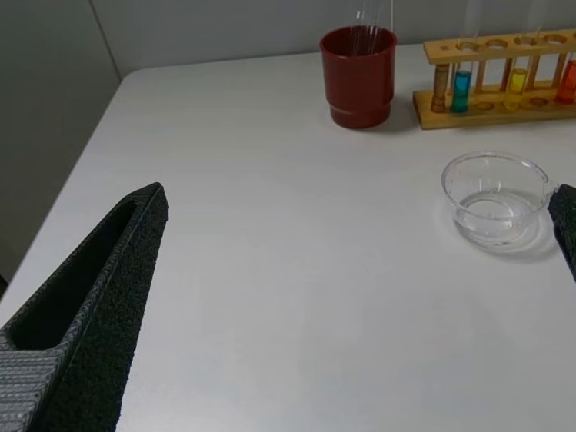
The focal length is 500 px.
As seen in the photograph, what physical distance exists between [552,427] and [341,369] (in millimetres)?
135

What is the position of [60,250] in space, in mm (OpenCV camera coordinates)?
(-208, 32, 467)

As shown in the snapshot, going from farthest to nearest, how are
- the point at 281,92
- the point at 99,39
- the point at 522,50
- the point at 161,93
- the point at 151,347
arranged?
the point at 99,39 → the point at 161,93 → the point at 281,92 → the point at 522,50 → the point at 151,347

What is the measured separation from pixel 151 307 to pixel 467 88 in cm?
37.6

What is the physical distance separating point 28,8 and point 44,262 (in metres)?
0.419

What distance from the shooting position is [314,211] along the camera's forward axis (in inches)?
18.12

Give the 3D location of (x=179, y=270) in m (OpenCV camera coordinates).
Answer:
(-0.091, 0.047, 0.429)

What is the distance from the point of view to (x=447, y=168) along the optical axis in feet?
1.378

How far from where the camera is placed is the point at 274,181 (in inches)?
19.55

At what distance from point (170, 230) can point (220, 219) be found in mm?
47

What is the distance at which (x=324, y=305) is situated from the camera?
0.382m

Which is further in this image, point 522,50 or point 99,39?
point 99,39

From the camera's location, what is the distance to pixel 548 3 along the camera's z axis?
0.648m

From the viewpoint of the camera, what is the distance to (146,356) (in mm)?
370

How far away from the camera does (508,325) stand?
0.345 meters

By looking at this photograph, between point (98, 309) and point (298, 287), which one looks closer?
point (98, 309)

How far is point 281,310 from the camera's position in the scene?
0.384m
